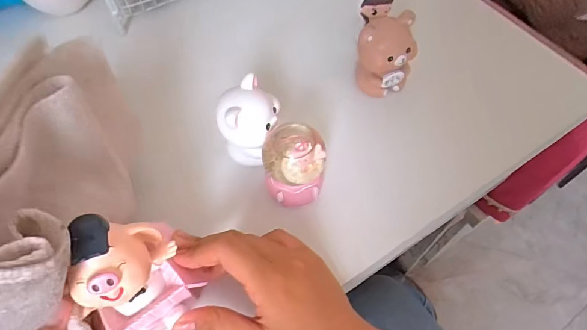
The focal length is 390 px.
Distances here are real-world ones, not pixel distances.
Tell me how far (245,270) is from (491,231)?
98.7cm

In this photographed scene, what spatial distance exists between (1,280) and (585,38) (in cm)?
62.3

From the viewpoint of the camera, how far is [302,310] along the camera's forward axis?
0.707 ft

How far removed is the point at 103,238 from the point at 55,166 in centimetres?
5.3

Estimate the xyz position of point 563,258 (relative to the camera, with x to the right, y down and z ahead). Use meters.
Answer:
(0.684, 0.237, 0.996)

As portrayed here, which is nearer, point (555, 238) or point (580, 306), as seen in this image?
point (580, 306)

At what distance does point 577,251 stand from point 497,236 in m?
0.195

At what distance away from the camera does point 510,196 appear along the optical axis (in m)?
0.548

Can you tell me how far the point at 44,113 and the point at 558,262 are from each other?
3.767 feet

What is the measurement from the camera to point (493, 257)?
102.7 cm

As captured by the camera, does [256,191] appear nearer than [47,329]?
No

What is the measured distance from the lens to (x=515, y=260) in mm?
1015

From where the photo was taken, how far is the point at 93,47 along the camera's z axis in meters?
0.240

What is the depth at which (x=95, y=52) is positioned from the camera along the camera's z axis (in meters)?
0.242

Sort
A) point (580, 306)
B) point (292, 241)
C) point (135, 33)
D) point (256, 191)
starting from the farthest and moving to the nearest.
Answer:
1. point (580, 306)
2. point (135, 33)
3. point (256, 191)
4. point (292, 241)

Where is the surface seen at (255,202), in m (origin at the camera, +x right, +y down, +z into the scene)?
(-0.029, 0.029, 0.303)

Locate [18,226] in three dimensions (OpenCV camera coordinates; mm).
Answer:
(-115, 26, 165)

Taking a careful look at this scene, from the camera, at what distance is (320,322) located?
0.709ft

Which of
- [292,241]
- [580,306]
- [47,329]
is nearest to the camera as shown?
[47,329]

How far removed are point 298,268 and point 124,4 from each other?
1.029 ft

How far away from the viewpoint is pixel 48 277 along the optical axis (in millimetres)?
152

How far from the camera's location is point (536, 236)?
1.020m

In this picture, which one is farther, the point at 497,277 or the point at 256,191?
the point at 497,277
